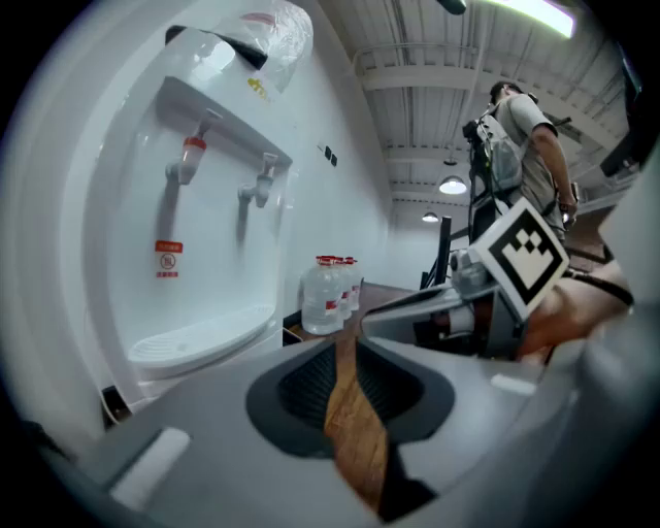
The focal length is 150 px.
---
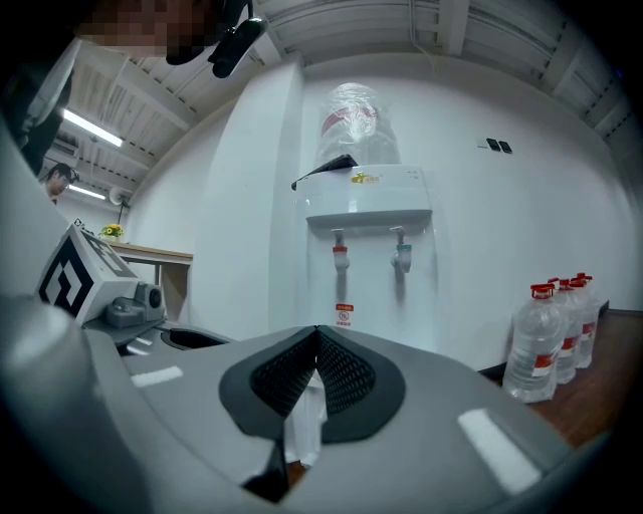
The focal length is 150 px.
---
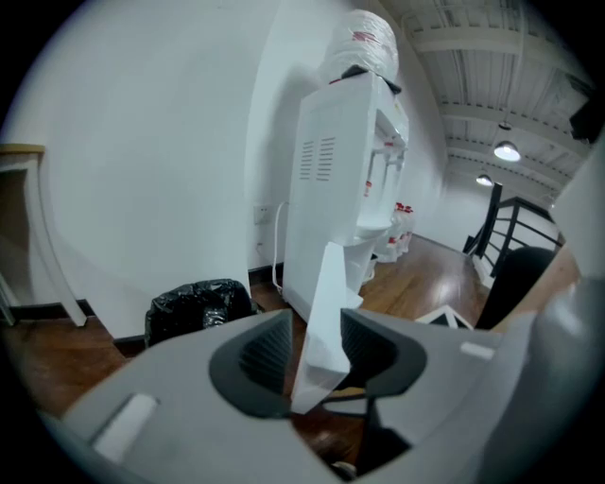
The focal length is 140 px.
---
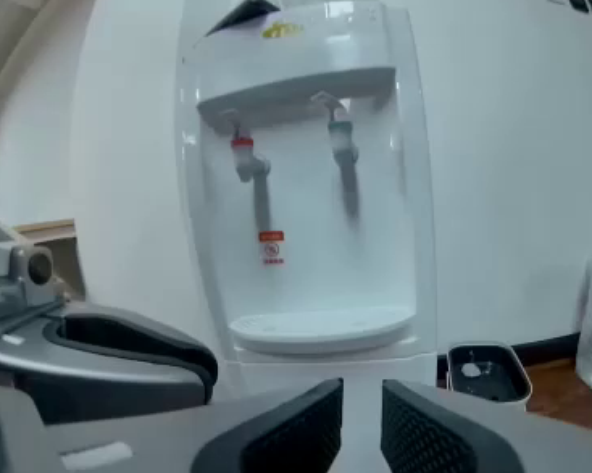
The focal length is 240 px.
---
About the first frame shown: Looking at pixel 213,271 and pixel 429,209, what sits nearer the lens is pixel 213,271.
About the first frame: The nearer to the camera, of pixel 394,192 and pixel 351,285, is pixel 351,285.
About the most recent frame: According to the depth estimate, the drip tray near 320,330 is 0.26 m from the camera.
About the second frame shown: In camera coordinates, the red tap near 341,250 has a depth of 0.25 m.
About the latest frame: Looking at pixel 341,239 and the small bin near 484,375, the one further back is the small bin near 484,375.
